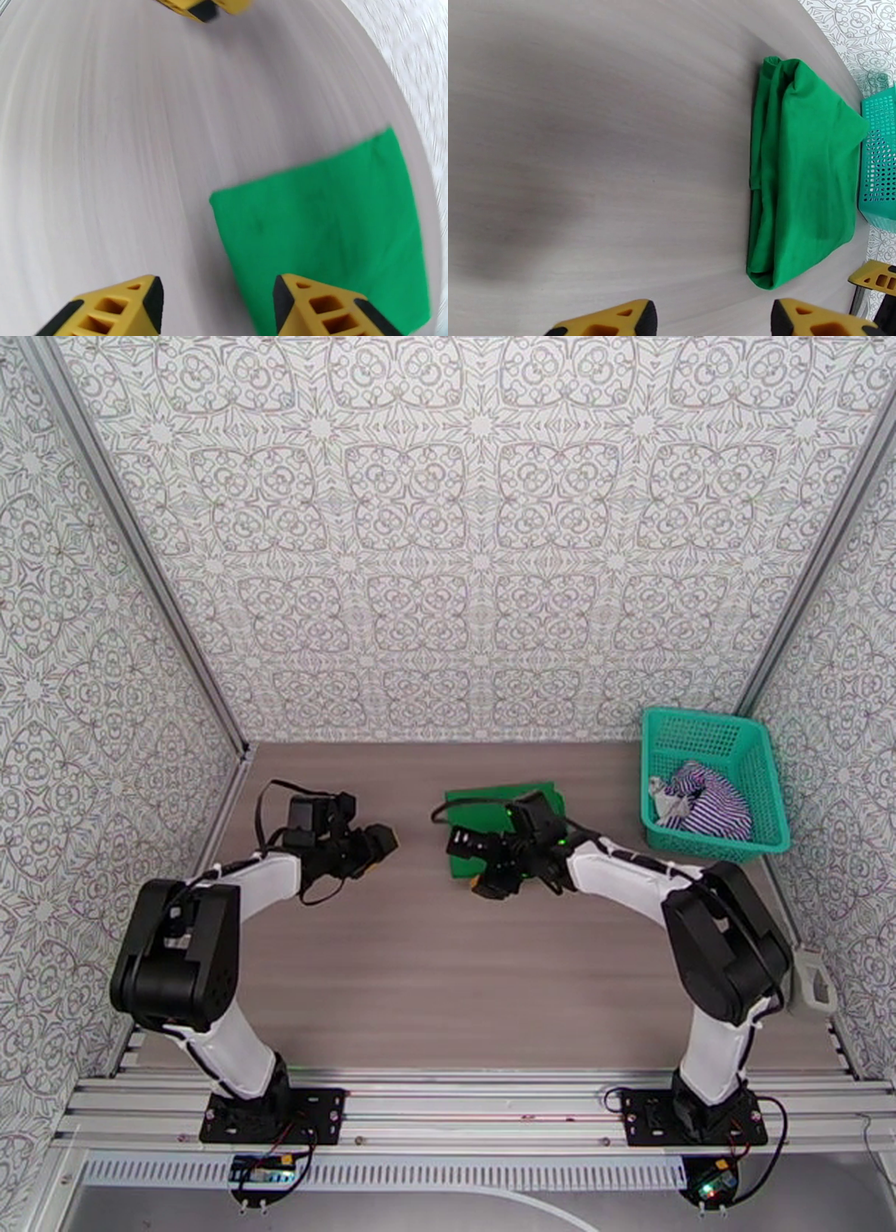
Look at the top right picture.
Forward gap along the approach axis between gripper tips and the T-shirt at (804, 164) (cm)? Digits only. 17.6
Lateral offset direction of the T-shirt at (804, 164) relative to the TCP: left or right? right
